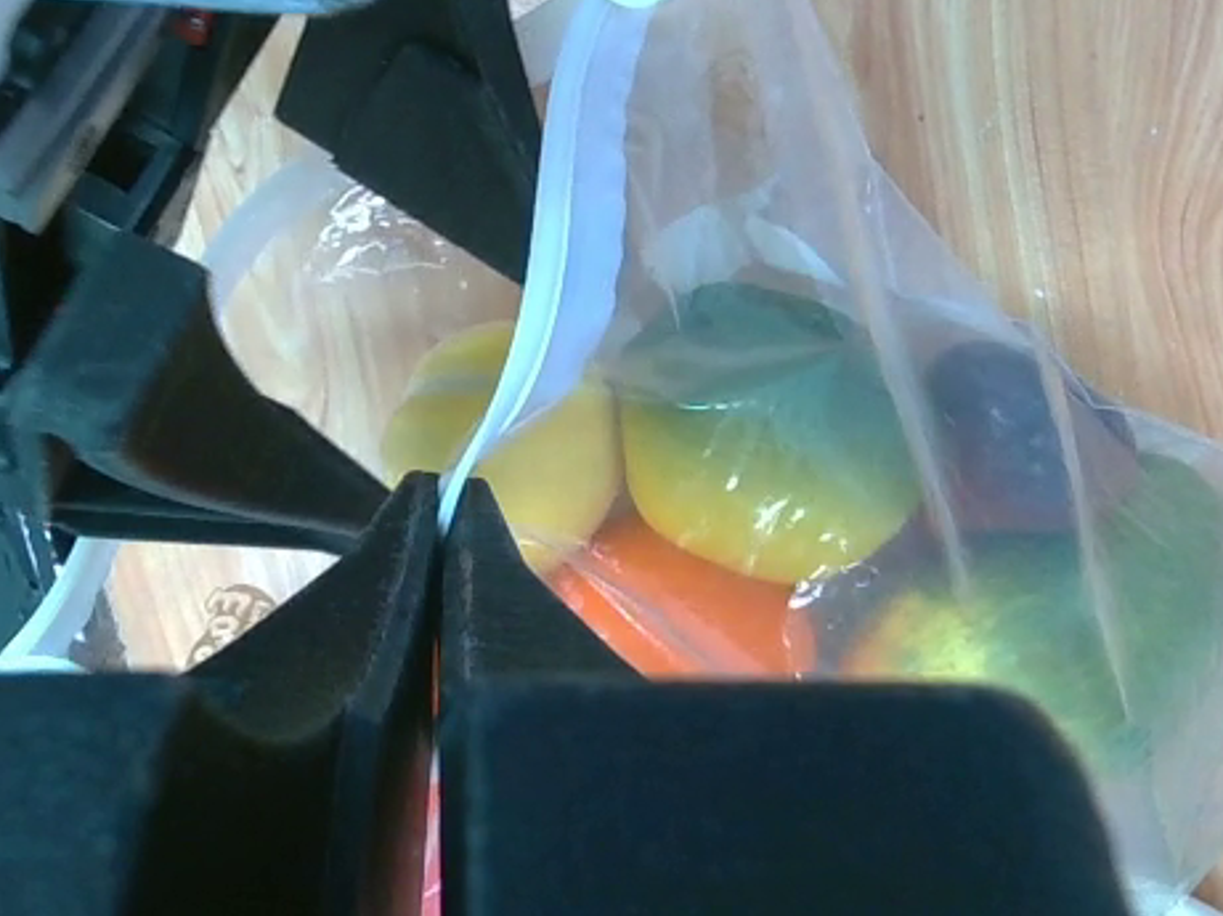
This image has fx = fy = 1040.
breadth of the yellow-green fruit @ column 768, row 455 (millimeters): 68
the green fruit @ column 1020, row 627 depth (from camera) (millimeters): 238
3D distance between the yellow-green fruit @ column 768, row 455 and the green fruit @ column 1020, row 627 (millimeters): 72
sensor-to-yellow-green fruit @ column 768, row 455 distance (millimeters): 236
